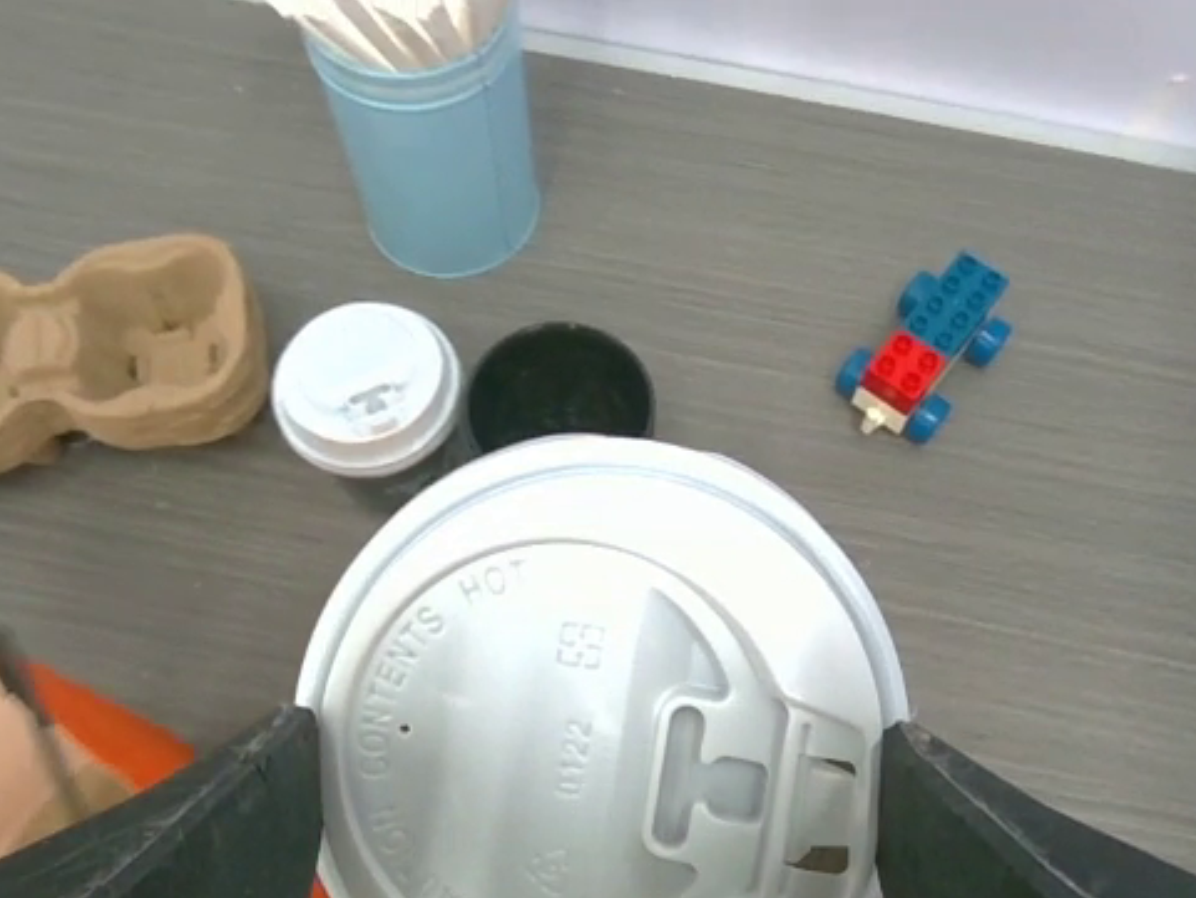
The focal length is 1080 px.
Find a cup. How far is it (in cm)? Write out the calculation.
Pixel: (431, 123)
Opposite edges: (349, 161), (531, 134)
Size in the image = sqrt((531 - 349)**2 + (161 - 134)**2) = 184 px
True size ~ 9.8 cm
Distance = focal length * true size / size in the image = 1080 * 9.8 / 184 = 57.5 cm
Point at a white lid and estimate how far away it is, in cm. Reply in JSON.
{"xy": [598, 685], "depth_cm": 14.2}
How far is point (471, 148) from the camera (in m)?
0.55
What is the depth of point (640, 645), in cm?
14.2
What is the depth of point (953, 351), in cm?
57.3
